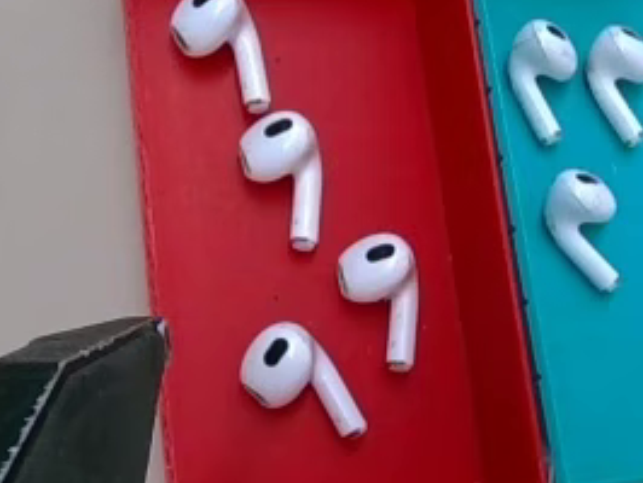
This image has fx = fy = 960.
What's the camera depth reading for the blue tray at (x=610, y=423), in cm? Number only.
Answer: 22.4
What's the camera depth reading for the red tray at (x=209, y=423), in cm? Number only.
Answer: 20.5
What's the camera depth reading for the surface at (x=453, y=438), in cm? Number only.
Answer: 21.4
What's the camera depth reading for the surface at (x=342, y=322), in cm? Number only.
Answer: 21.7
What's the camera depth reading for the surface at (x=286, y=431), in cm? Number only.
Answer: 20.8
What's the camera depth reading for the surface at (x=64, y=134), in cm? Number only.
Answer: 22.0
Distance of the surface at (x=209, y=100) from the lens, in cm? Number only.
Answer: 22.6
